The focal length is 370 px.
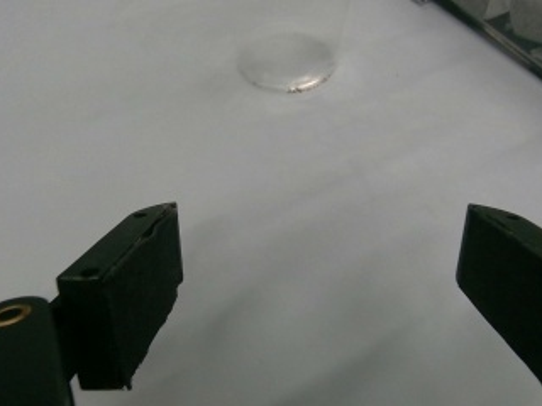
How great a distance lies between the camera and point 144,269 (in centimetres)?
7.6

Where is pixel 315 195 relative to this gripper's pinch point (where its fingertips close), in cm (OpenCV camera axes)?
(0.4, -1.1, 3.1)

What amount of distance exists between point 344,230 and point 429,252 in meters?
0.031

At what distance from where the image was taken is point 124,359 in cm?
6.7

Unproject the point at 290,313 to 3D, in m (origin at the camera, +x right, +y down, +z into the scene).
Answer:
(0.006, 0.036, 0.120)

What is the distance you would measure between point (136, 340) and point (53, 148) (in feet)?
0.397

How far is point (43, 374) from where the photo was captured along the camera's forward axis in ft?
0.158

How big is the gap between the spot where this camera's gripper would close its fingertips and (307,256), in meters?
0.021

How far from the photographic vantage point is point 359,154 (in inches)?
6.06

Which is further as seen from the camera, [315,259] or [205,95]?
[205,95]

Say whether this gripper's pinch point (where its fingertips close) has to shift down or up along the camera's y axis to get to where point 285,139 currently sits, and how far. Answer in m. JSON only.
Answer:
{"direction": "up", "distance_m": 0.035}

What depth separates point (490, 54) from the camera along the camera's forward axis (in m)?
0.187

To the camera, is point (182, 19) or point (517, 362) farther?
point (182, 19)

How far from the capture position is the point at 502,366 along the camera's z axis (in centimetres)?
10.9

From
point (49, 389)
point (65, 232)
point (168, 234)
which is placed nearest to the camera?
point (49, 389)

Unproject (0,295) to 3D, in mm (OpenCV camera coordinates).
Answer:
(-91, 31, 126)

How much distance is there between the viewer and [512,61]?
18.4 cm

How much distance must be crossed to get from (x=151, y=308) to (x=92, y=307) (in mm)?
16

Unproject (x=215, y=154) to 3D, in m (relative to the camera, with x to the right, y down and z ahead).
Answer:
(-0.023, -0.020, 0.155)

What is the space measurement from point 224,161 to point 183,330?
6.8 cm

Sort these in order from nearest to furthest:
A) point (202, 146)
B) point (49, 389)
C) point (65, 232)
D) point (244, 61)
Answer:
point (49, 389)
point (65, 232)
point (202, 146)
point (244, 61)

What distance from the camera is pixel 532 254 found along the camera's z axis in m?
0.067

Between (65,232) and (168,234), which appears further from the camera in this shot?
(65,232)

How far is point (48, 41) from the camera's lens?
0.646 ft

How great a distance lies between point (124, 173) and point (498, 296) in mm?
136

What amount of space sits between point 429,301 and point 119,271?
0.099 m

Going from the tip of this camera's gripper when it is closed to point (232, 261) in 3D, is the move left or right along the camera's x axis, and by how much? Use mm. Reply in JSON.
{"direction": "left", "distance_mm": 27}
